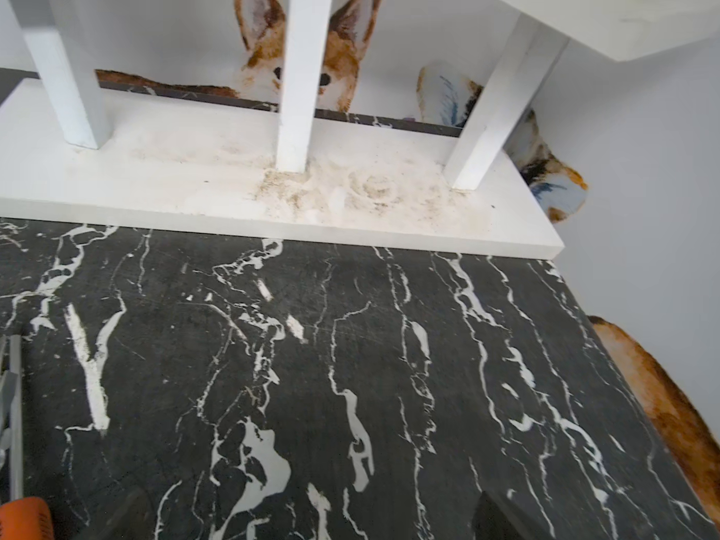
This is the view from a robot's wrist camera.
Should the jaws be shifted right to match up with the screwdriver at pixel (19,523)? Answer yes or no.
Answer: No
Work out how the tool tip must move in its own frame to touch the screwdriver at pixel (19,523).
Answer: 0.115 m to the left, 0.040 m down and 0.023 m forward
